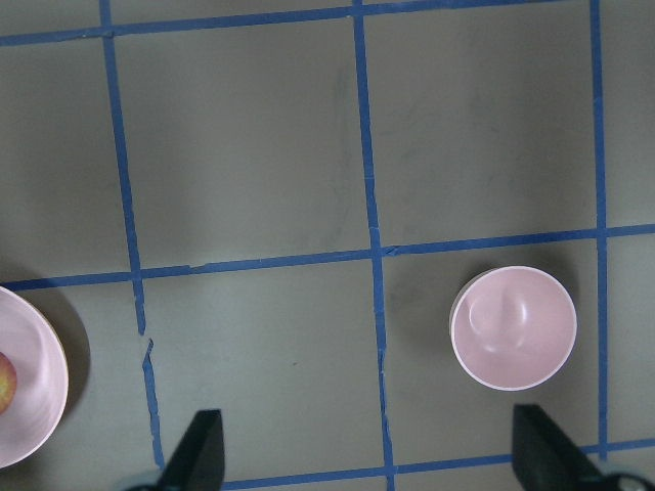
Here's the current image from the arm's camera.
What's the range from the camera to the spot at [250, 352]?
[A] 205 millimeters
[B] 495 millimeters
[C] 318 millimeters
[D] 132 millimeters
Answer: B
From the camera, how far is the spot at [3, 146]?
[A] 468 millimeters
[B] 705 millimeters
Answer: A
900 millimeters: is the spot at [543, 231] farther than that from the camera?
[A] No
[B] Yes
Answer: A
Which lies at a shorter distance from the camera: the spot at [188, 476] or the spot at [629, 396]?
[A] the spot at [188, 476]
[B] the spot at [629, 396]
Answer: A
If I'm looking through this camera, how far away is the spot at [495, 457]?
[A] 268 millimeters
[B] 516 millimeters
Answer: B
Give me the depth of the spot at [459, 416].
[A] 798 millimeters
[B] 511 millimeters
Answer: B
